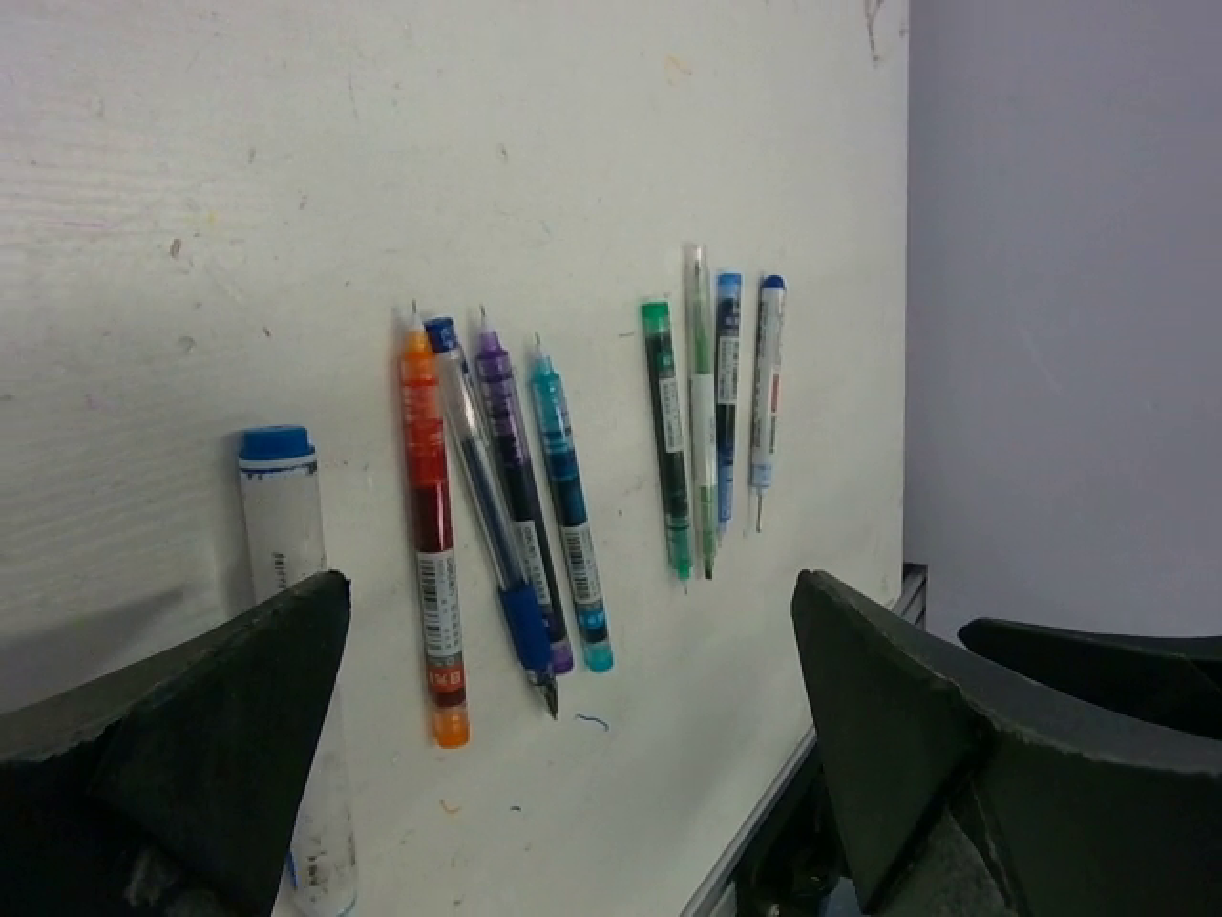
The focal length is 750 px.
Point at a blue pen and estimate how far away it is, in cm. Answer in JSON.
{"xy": [545, 381], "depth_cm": 23.2}
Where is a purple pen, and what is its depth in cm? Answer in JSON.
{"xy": [493, 367], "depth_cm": 21.2}
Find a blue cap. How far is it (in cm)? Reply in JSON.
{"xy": [264, 444], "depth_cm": 15.7}
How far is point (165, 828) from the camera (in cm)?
8.4
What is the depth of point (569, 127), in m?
0.241
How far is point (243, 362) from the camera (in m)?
0.159
